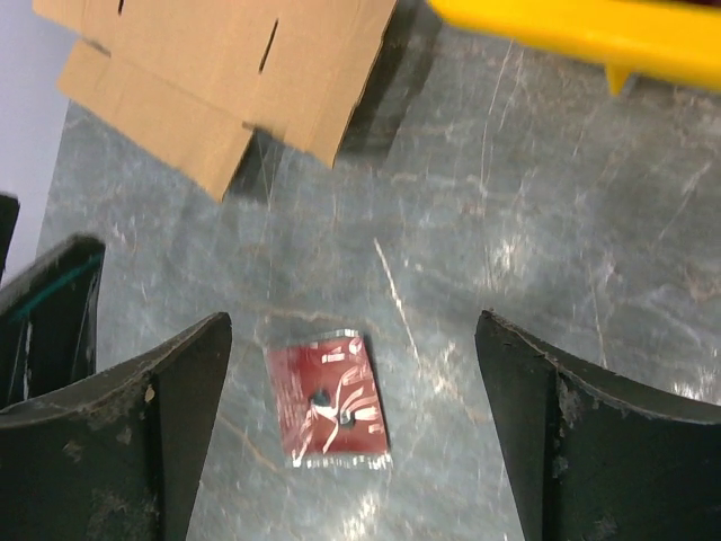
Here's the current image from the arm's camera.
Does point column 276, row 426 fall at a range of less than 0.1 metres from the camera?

No

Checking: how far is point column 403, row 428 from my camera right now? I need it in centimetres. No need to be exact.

21 centimetres

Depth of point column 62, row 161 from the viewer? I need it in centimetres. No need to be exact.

40 centimetres

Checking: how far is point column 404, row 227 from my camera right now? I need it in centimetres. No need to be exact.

21 centimetres

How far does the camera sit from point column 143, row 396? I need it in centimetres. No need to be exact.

9 centimetres

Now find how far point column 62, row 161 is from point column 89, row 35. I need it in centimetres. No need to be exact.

11 centimetres

